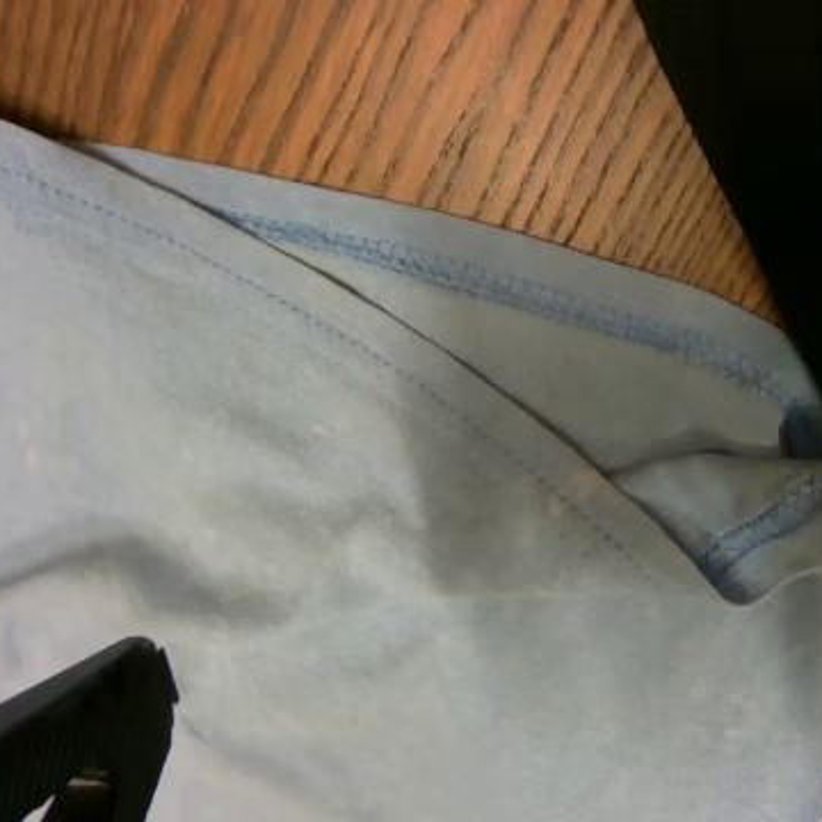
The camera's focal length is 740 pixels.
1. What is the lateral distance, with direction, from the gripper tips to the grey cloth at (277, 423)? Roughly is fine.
Left by 5 centimeters.
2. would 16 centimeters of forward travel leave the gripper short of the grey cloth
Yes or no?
No.
